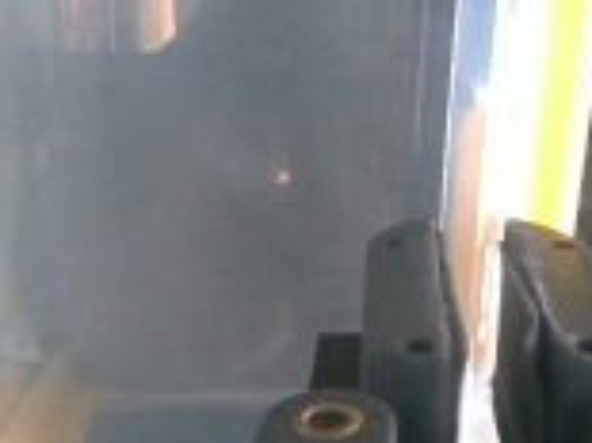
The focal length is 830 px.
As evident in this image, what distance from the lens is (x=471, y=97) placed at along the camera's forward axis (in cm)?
9.5

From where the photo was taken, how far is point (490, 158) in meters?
0.10

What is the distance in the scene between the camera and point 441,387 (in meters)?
0.08

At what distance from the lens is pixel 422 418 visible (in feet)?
0.26

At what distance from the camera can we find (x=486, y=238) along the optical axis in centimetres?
10.0
